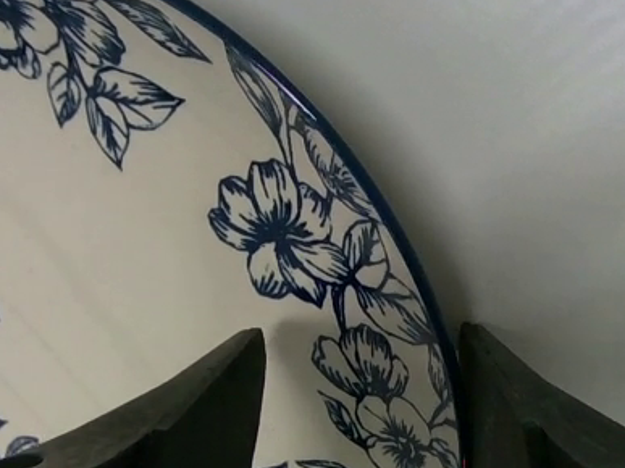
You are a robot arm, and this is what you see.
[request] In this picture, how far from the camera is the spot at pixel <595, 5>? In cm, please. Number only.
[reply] 10.9
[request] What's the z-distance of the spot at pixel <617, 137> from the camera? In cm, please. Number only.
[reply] 11.4
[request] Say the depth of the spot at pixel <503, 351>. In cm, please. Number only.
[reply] 11.7
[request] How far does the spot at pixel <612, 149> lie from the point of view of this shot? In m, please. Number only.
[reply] 0.115
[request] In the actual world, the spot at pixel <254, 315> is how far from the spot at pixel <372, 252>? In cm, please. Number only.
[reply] 3.5
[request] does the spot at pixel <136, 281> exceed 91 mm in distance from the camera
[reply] yes
